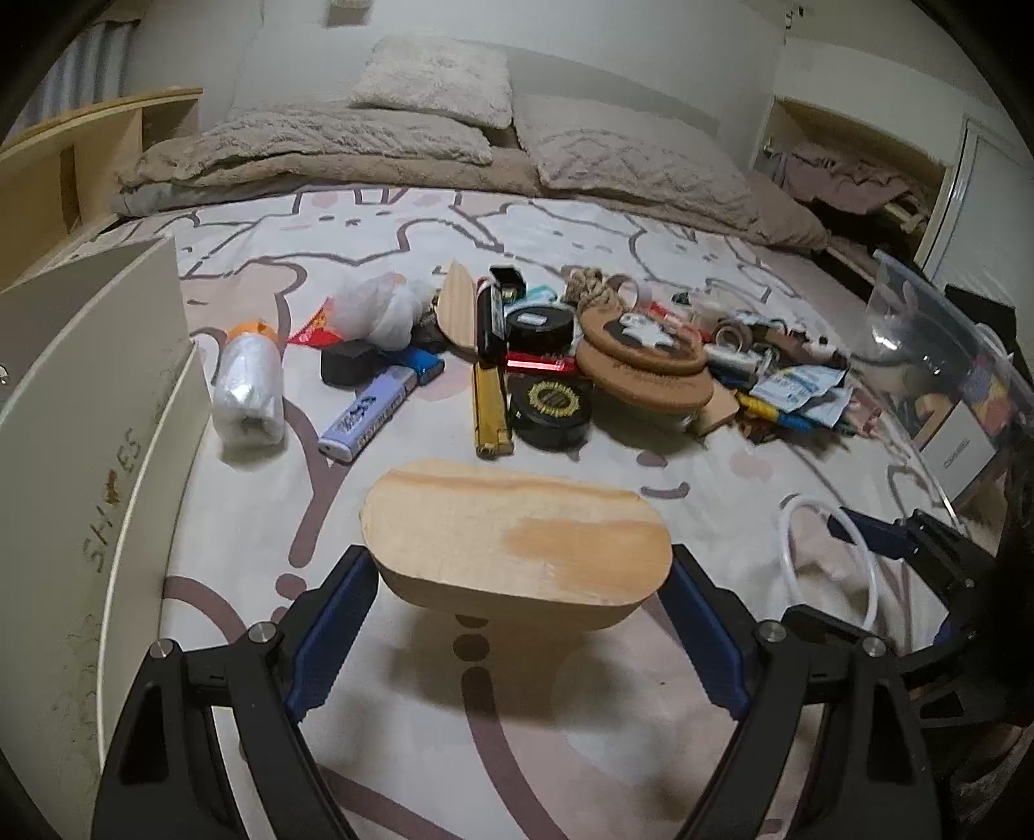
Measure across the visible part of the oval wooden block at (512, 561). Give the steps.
Physical size: about 4.0 cm
Edge pixels: (504, 619), (525, 474)
Size in pixels = sqrt((525 - 504)^2 + (619 - 474)^2) = 147 px
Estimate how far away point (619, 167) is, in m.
0.71
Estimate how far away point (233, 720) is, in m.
0.09
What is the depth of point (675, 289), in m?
0.47
